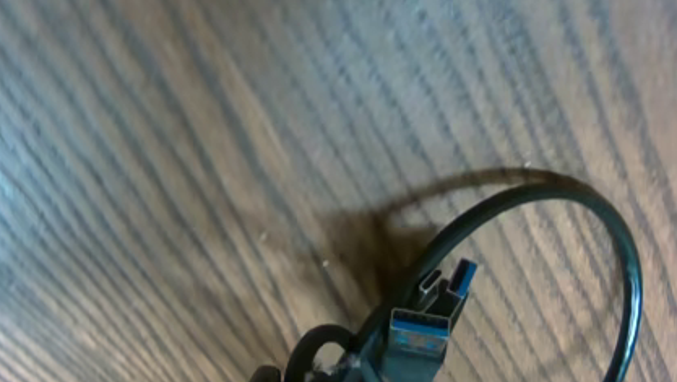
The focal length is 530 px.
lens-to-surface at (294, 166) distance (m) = 0.13
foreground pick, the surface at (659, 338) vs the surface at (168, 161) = surface at (168, 161)
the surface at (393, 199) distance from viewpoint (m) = 0.14
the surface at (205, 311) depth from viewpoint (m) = 0.14
